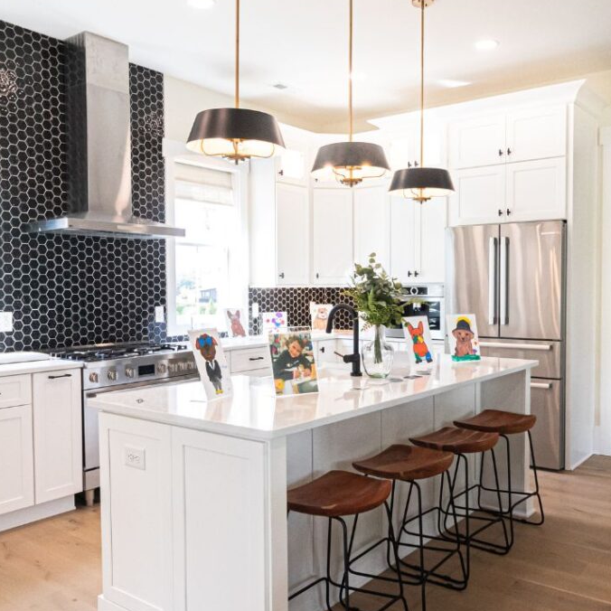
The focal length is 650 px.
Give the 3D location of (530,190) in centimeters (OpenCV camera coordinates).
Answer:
(163, -83, 465)

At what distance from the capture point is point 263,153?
267 cm

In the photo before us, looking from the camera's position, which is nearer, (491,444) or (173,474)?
(173,474)

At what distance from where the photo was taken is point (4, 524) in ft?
12.0

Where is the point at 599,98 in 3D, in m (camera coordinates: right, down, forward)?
(2.18, -1.53, 4.74)

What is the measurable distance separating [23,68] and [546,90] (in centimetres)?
349

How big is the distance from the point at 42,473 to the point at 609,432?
13.2 feet

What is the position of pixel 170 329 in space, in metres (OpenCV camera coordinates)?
(-1.05, 0.19, 5.17)

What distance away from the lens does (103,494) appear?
8.39 ft

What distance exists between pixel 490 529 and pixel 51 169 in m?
3.57

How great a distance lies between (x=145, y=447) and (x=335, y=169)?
1554 millimetres

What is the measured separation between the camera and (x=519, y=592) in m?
2.74

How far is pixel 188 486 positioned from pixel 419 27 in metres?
3.28

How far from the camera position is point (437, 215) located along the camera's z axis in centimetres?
537

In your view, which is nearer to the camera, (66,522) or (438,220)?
(66,522)

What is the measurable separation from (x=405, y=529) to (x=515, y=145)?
9.65ft

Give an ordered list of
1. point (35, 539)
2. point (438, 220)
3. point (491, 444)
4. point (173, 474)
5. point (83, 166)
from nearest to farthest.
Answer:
point (173, 474) → point (491, 444) → point (35, 539) → point (83, 166) → point (438, 220)

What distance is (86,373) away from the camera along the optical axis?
3962 millimetres

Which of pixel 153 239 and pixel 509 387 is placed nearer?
pixel 509 387

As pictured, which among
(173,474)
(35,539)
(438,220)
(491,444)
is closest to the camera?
(173,474)

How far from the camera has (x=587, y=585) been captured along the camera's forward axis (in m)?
2.78

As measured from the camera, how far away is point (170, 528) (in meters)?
2.27

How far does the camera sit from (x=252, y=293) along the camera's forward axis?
579 centimetres
